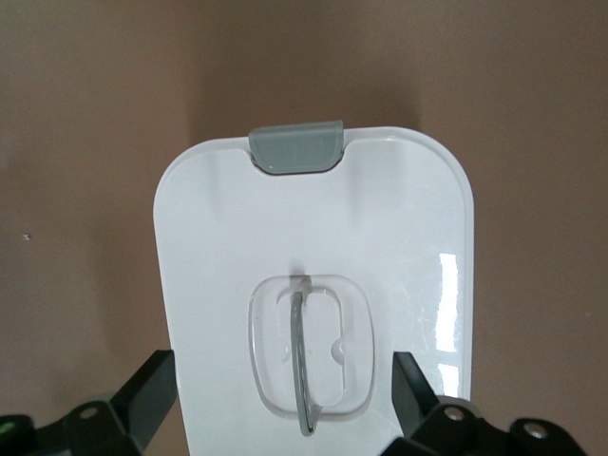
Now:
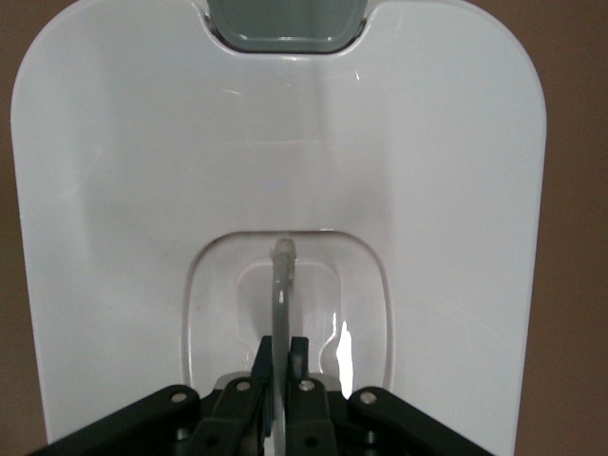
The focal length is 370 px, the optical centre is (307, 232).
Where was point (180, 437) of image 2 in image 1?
on the gripper
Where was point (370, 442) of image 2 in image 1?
on the gripper
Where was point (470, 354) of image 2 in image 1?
out of view
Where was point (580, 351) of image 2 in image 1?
out of view
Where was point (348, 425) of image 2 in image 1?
on the gripper
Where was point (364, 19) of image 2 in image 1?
moved
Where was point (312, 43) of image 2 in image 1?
moved
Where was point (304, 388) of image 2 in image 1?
on the gripper
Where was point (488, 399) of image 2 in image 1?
out of view
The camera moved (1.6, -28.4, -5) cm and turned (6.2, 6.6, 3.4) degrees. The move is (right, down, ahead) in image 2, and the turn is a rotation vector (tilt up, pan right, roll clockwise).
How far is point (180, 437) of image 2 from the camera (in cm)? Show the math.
Match in image 1: it moves with the camera, so can't triangulate
Estimated depth ≈ 10.7 cm
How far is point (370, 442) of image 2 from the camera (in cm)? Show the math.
Match in image 1: it moves with the camera, so can't triangulate
Estimated depth ≈ 10.4 cm
